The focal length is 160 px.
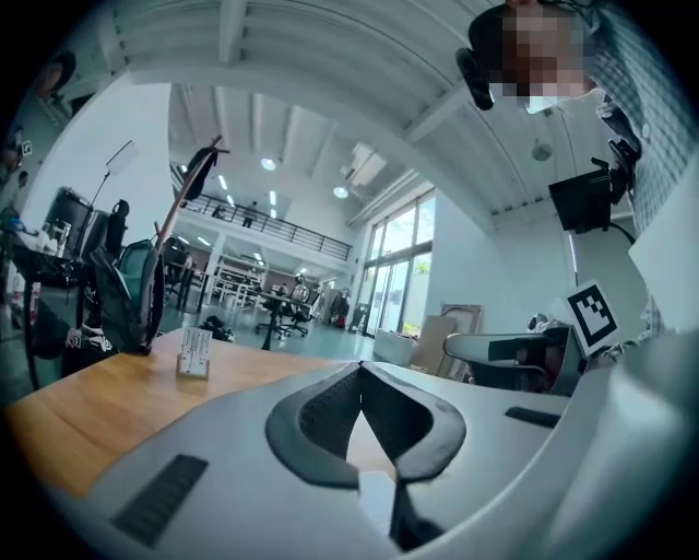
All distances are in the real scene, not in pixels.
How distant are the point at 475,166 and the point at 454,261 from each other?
160.5 cm

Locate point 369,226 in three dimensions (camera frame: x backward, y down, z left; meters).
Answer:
(-5.694, -1.869, -0.498)

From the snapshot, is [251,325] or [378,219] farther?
[378,219]

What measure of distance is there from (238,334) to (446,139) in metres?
3.515

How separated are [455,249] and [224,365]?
129.56 inches

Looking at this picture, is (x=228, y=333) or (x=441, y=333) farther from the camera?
(x=441, y=333)

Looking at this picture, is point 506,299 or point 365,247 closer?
point 506,299

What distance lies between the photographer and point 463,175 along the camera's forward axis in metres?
1.648

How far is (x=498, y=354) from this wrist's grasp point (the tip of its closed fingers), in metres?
0.131

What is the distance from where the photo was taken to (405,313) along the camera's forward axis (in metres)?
3.692

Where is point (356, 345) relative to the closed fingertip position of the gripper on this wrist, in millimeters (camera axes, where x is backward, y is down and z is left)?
(-3277, 1347, -12)

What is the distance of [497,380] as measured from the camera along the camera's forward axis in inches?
5.01

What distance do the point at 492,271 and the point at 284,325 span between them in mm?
3510

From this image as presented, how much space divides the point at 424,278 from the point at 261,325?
3400 mm

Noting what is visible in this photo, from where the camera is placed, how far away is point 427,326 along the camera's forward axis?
2.582 m

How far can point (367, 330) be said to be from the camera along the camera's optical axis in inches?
179.30

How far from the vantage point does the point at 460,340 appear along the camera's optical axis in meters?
0.156

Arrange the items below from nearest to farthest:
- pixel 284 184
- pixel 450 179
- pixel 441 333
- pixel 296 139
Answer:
pixel 450 179 → pixel 441 333 → pixel 296 139 → pixel 284 184

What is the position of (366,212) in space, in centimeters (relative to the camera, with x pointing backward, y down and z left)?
(-547.4, -231.4, -37.2)

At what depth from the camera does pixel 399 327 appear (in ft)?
12.103

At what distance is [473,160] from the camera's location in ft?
4.568

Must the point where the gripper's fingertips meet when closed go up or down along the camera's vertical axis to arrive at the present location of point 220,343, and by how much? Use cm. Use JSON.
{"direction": "down", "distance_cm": 24.2}

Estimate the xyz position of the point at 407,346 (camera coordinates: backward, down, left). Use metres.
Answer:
(-2.498, 1.077, -0.843)

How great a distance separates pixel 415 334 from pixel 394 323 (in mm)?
681

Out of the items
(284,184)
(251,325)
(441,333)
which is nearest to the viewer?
(441,333)

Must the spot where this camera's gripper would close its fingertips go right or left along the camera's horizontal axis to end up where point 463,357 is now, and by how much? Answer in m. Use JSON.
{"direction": "right", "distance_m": 0.105}

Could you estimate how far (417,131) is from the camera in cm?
116.0
